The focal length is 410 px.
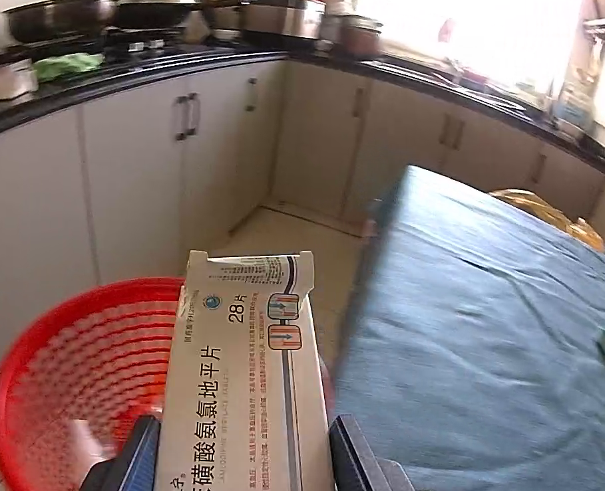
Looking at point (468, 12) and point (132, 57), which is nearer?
point (132, 57)

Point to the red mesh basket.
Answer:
(64, 381)

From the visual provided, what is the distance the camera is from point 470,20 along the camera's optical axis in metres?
1.79

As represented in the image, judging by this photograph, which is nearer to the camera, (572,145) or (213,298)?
(213,298)

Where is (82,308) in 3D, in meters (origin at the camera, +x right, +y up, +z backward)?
(-0.158, -0.041, -0.261)

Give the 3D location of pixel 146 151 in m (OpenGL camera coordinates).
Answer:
(-0.375, 0.243, -0.942)

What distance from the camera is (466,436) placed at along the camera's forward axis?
229 millimetres

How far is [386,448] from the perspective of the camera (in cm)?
21.1

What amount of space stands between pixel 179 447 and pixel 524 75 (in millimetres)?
2315

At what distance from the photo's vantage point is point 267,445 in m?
0.10

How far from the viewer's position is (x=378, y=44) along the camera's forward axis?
182.6cm

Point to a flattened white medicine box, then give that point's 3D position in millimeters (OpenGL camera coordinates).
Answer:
(249,428), at (-13, -49, -101)

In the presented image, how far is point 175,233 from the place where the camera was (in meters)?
1.22

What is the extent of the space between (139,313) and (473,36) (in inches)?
85.97

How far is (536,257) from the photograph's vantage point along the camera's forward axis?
495 millimetres

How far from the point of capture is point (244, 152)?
1520 mm

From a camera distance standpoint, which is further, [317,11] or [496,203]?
[317,11]

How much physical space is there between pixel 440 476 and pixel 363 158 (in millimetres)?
1618

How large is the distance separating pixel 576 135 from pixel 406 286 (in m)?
1.85
